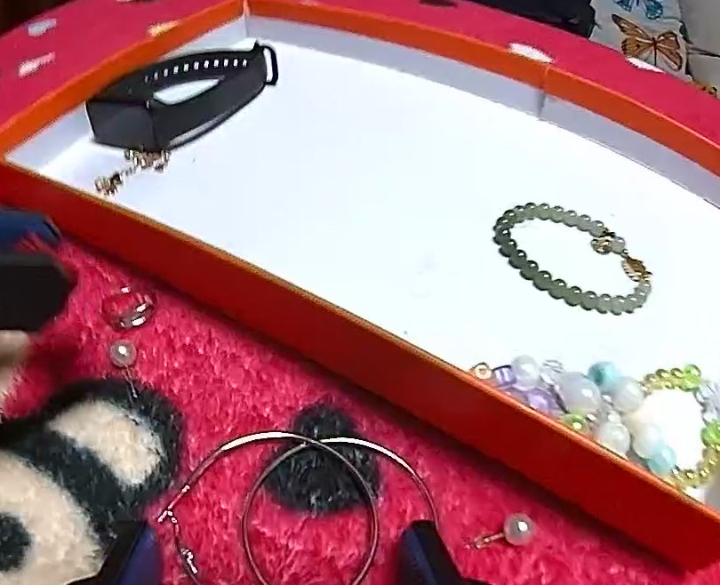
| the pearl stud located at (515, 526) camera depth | 12 centimetres |
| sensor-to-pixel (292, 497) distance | 13 centimetres |
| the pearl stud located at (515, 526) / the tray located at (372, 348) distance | 6 centimetres |
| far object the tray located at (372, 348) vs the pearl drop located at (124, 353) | The pearl drop |
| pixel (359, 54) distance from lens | 29 centimetres |
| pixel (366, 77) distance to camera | 27 centimetres |
